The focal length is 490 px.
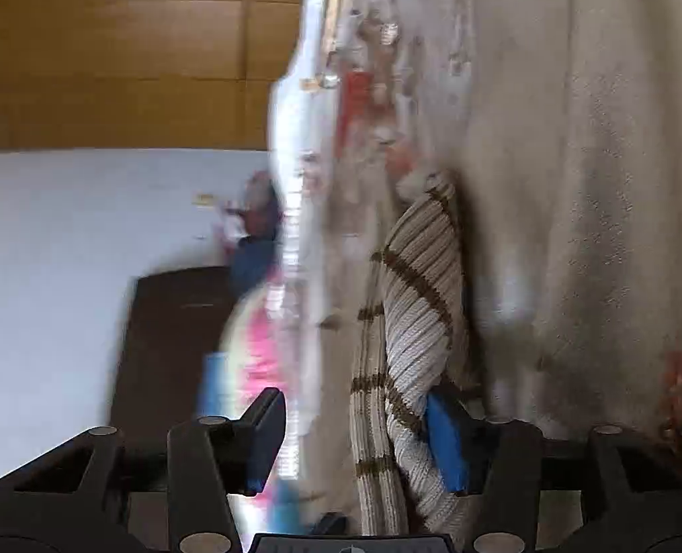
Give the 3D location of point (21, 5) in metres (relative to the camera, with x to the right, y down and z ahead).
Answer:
(-1.547, -1.307, 1.798)

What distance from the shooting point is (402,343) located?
6.05 inches

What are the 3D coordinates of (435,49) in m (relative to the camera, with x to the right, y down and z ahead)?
(0.040, -0.098, 0.199)

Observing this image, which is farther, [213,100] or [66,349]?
[213,100]

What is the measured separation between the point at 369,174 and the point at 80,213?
223.5cm

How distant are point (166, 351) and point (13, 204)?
4.558ft

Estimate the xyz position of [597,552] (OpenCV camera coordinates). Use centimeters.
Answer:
(3.2, 3.5, 5.1)

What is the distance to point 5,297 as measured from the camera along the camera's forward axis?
71.78 inches

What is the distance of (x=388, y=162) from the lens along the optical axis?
1.042 feet

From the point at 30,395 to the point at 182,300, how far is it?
701mm

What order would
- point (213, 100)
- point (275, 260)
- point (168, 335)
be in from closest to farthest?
point (275, 260), point (168, 335), point (213, 100)

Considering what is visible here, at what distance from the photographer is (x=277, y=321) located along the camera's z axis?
48.17 inches

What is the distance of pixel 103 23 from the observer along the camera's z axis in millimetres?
1964

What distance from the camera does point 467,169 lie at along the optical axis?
171mm

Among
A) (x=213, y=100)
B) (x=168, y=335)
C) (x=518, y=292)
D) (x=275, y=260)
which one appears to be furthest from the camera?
(x=213, y=100)

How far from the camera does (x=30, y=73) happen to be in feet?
6.820

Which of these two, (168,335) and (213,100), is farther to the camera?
(213,100)

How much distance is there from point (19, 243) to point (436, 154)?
238.6cm

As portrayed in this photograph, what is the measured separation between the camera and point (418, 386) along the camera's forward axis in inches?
6.00

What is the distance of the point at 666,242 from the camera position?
79 mm

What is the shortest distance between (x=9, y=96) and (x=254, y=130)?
55.11 inches

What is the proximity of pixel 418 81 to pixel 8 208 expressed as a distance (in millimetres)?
2613

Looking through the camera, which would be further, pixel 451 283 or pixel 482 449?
pixel 451 283
